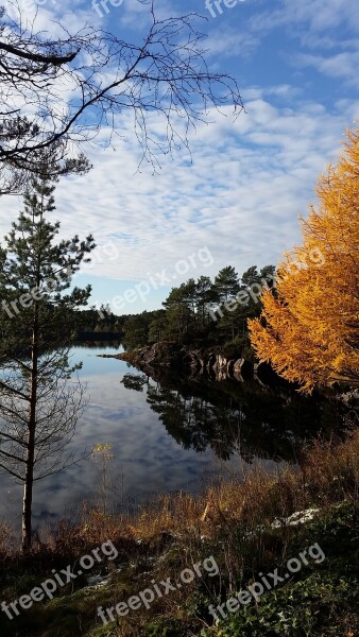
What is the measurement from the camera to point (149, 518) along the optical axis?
922cm

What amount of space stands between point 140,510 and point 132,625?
8.02 metres

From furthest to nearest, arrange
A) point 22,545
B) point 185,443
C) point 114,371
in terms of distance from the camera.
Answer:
point 114,371 → point 185,443 → point 22,545

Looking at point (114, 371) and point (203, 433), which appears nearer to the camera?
point (203, 433)

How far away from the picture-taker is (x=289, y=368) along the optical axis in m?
11.9

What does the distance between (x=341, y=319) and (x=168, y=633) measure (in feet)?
24.7

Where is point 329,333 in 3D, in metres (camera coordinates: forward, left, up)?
(10.19, -3.64, -0.37)

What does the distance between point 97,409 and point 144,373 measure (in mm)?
22001

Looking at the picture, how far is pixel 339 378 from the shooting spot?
11.4m

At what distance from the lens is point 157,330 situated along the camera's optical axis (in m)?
64.9

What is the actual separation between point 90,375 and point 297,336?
4170cm

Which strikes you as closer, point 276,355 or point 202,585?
point 202,585

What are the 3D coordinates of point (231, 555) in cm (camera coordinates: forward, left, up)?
(434, -53, -245)

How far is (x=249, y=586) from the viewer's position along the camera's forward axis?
3.96 m

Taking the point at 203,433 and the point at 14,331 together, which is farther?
the point at 203,433

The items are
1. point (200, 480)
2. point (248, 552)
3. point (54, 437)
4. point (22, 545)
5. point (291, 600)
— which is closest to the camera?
point (291, 600)

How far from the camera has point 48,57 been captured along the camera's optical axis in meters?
2.25

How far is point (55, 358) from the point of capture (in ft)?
33.9

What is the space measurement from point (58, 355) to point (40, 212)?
11.3ft

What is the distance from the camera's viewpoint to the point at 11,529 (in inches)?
382

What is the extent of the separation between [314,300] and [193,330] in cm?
4958

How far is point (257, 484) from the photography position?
24.2 ft

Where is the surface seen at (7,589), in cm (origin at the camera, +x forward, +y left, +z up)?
(625, 255, -403)
